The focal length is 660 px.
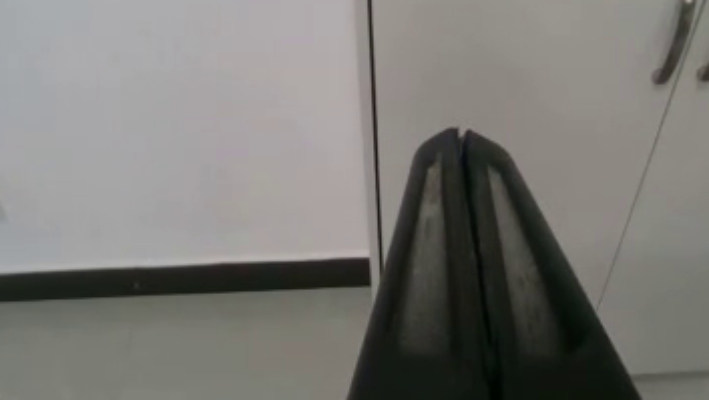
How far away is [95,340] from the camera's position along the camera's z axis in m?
1.151

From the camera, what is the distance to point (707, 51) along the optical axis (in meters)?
0.511

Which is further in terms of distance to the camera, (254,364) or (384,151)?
(254,364)

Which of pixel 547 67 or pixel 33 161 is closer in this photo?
pixel 547 67

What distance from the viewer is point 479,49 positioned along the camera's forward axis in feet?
1.633

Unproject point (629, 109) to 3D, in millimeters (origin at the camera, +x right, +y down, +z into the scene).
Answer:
(239, -78, 551)

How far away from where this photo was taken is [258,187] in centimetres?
102.6

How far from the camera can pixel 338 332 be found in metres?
1.140

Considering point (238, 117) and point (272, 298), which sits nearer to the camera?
point (238, 117)

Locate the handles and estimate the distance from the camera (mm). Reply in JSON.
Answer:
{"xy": [679, 29], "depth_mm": 483}

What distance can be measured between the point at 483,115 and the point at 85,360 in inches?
34.25

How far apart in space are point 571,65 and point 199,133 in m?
0.584

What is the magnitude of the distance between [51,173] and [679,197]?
0.851 metres

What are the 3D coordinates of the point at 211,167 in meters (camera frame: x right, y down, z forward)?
(-0.210, -0.048, 0.996)

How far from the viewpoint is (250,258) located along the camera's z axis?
1.144m

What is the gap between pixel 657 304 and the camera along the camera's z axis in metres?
0.778

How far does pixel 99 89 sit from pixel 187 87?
115 mm

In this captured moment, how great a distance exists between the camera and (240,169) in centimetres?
99.7
